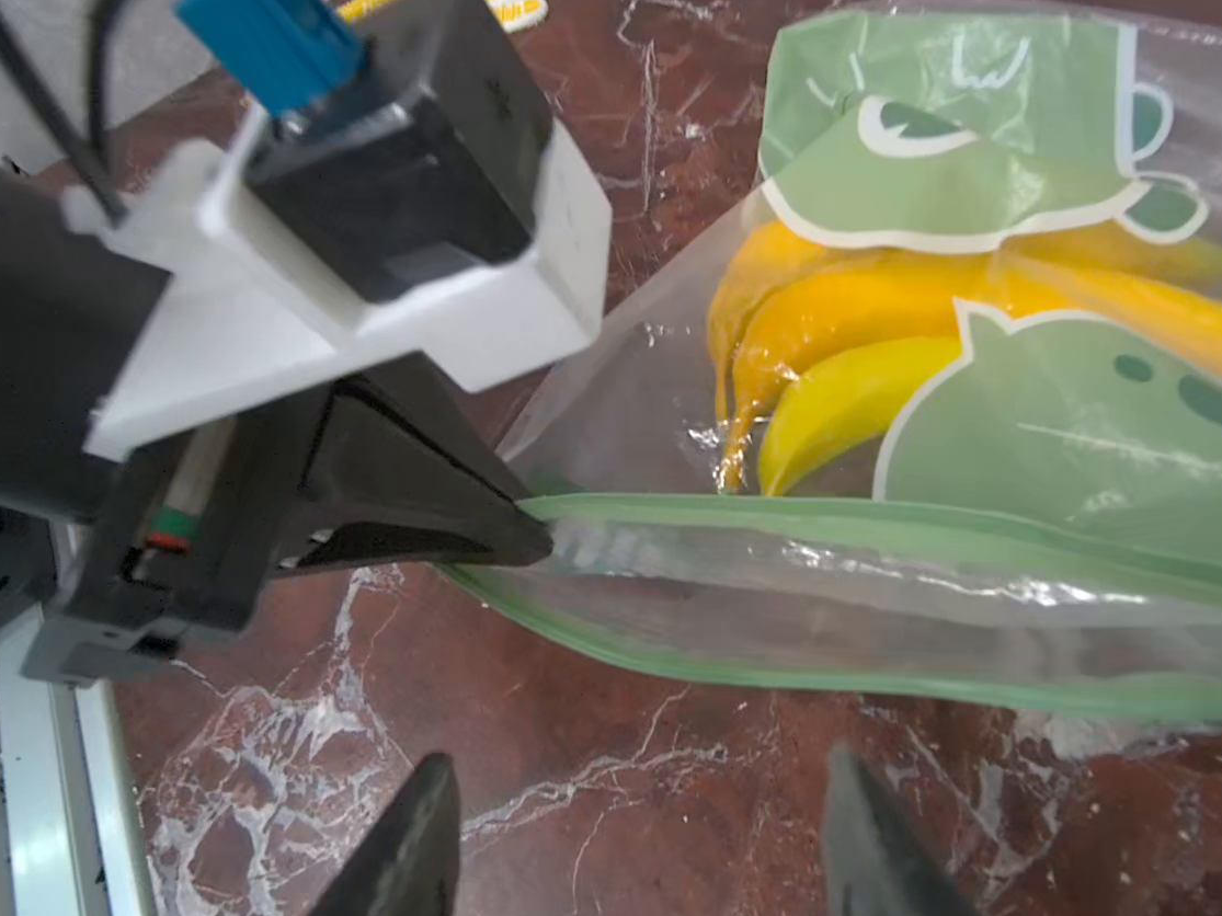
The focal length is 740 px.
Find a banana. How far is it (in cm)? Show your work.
Position in the image: (853, 392)
Edges: (759, 453), (949, 337)
Size in pixels = √((949 - 759)² + (453 - 337)²) = 223 px
Actual size ≈ 6.8 cm
Depth = focal length × actual size / size in pixels = 740 × 6.8 / 223 = 22.6 cm
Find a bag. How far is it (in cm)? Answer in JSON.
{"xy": [1014, 306], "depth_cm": 21.5}
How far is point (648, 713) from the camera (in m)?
0.235
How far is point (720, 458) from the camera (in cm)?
25.8
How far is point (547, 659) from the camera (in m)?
0.252
